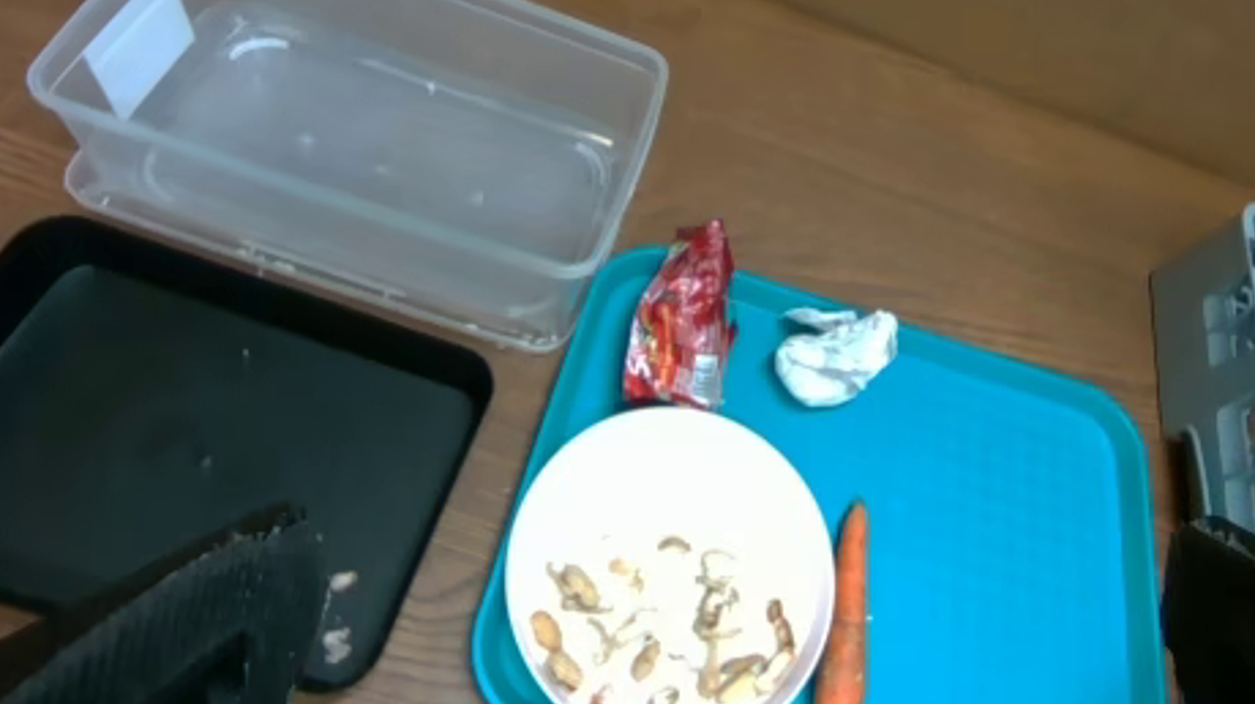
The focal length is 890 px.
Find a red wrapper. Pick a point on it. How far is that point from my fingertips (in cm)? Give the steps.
Where the fingertips would meet: pixel (739, 554), depth ≈ 9.5 cm
Red wrapper: pixel (680, 331), depth ≈ 56.9 cm
Ahead = object depth - fingertip depth = 56.9 - 9.5 = 47.4 cm
Right of the fingertips ≈ -4.2 cm
Down from the fingertips ≈ 2.4 cm
Distance = √(ahead² + right² + down²) = √(47.4² + (-4.2)² + 2.4²) = 47.6 cm
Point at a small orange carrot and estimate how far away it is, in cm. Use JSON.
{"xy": [838, 678], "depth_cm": 48.1}
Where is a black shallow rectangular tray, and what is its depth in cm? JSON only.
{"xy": [135, 397], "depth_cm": 47.7}
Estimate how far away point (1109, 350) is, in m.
0.697
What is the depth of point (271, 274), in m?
0.535
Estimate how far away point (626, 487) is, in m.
0.520
